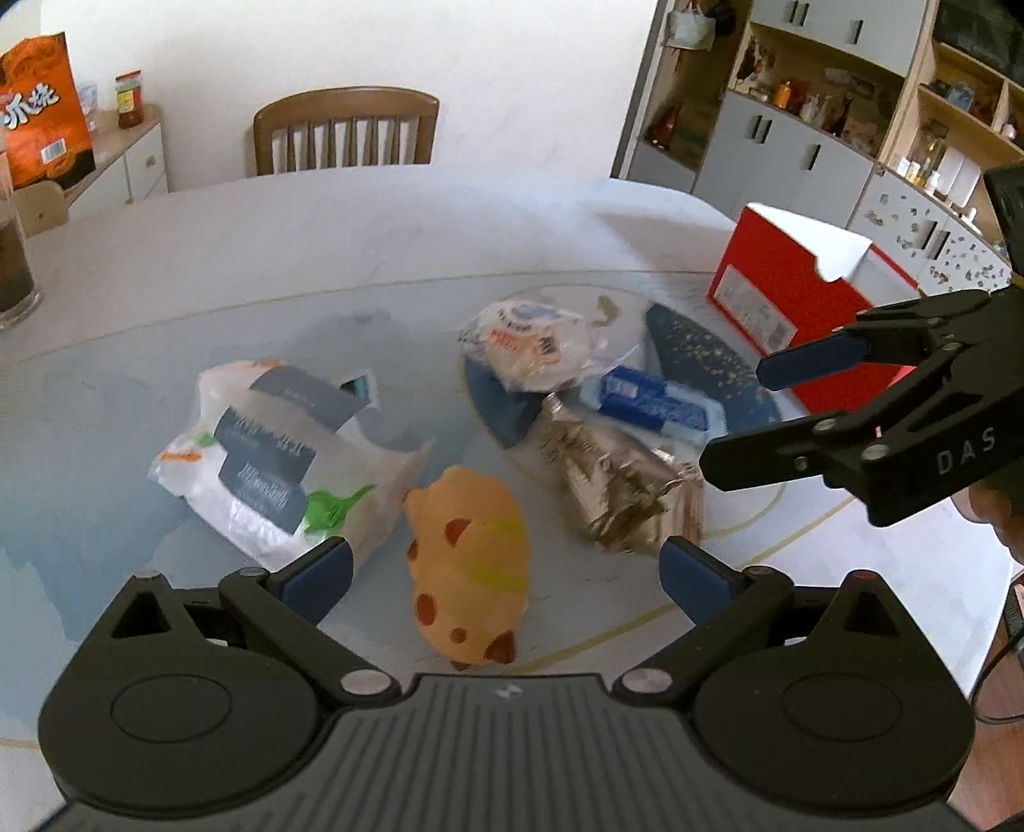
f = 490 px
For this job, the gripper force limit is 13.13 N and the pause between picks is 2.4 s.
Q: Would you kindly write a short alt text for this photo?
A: A black gripper reaches over a table holding a spotted orange toy and several packaged items.
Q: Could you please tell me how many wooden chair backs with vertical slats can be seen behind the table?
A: Just one.
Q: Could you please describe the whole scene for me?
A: A black gripper is held over a light table with blue patterns, where an orange toy with brown spots lies among several wrapped or bagged items. A second black gripper comes in from the right, near an open red and white box. Behind the table are a wooden chair, a white wall and cabinets with shelves.
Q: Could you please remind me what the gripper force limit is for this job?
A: 13.13 N
Q: Is the orange plush toy near (471,564) more than 3 cm wide, edge to edge?
A: Yes.
Q: Tell me which of the orange plush toy near (471,564) and the thing near (384,231) is more distant from the lens.
A: The thing near (384,231).
